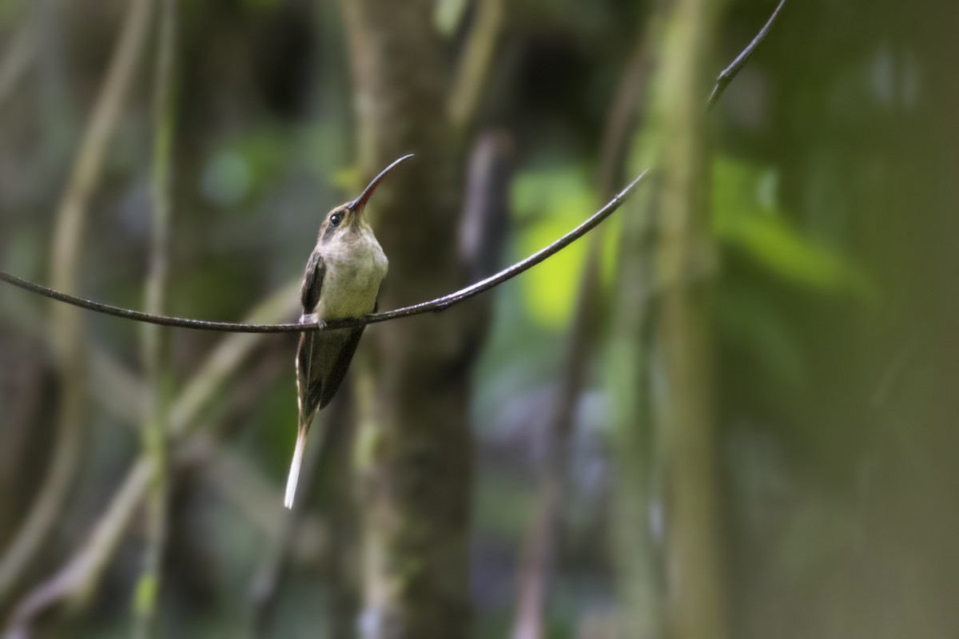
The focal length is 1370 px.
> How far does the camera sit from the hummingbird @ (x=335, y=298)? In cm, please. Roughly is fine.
56 centimetres or so.
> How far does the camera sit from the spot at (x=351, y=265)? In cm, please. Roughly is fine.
57 centimetres or so.
